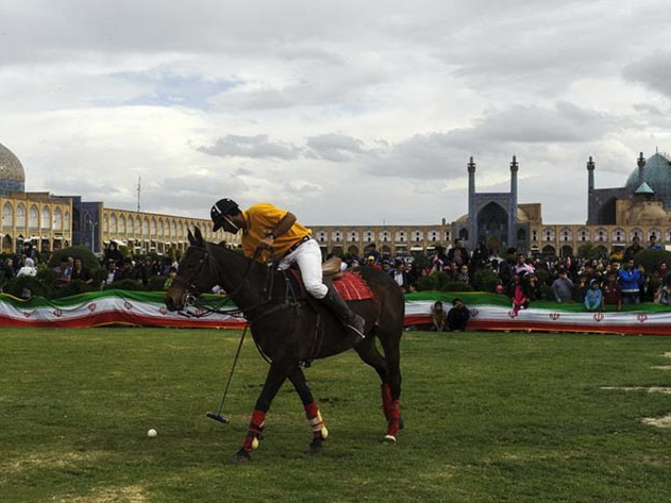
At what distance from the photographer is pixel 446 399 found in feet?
32.3

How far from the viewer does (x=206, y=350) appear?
14967 mm

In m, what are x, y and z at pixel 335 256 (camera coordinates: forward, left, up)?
(8.30, 0.00, -0.05)

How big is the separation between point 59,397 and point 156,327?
1022 centimetres

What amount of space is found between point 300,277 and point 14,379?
18.8ft

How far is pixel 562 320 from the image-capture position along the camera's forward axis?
18604 mm

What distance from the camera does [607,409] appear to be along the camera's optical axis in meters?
9.03

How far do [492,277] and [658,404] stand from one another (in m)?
11.2

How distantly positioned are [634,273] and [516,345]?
15.4 ft

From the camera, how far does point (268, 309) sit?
7226mm

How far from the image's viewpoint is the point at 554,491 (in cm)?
593

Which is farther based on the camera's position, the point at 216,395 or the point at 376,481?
the point at 216,395

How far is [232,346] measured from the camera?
1571cm

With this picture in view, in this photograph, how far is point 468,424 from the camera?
830 centimetres

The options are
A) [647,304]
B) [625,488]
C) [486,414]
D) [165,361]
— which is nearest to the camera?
[625,488]

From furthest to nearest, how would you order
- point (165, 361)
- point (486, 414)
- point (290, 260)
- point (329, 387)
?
1. point (165, 361)
2. point (329, 387)
3. point (486, 414)
4. point (290, 260)

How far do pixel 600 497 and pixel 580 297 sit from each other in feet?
46.9

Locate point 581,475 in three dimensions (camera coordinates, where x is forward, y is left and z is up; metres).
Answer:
(6.37, -1.82, -1.67)

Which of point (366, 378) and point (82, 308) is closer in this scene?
point (366, 378)

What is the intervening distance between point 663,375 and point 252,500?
7.73 m

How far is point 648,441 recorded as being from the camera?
751 centimetres

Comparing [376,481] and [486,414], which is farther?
[486,414]

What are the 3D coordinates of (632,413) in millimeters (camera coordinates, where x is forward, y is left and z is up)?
(8807, -3043, -1659)
